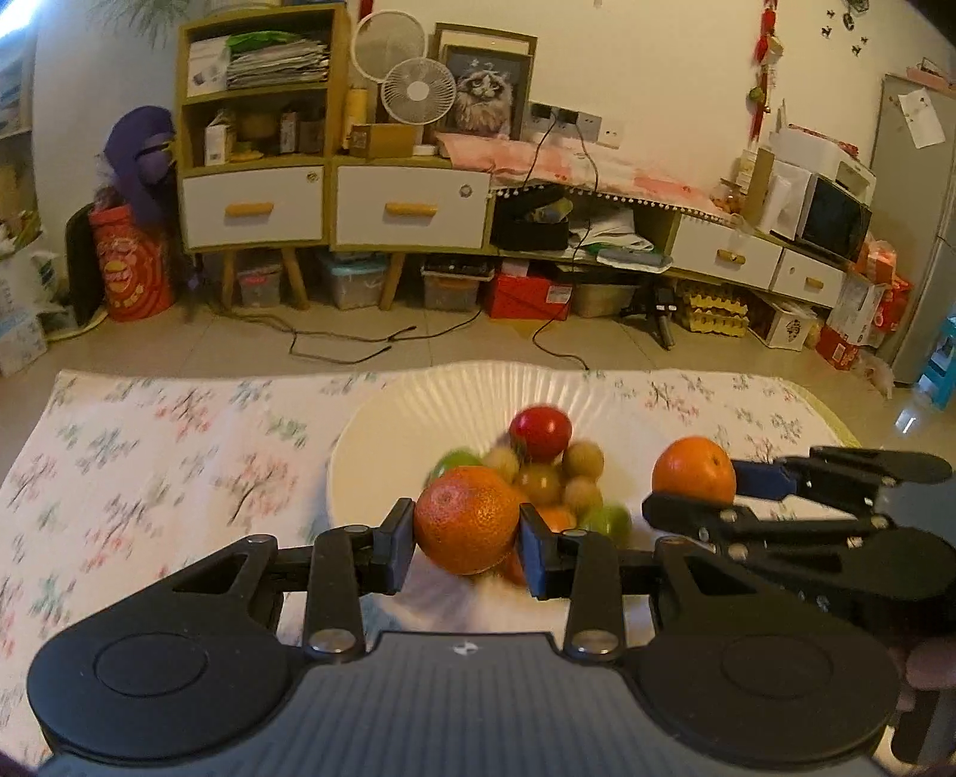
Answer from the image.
Across, is the orange mandarin at column 468, row 519 bigger than 0.05 meters?
(1) No
(2) Yes

1

How wide is the red tomato at column 541, row 432 where the fingers would close on it?
(1) 0.058 meters
(2) 0.039 meters

2

What is the distance between the white fluted plate at column 389, row 431 and the orange mandarin at column 468, row 519, measured point to point?
(1) 0.091 meters
(2) 0.062 meters
(3) 0.195 meters
(4) 0.133 meters

4

Can you measure the red tomato at column 541, row 432 to the floral cloth at column 150, row 455?
(1) 0.493 meters
(2) 0.265 meters

2

Please identify which of the white fluted plate at column 389, row 431 and the orange mandarin at column 468, row 519 is nearest the camera.
(1) the white fluted plate
(2) the orange mandarin

2

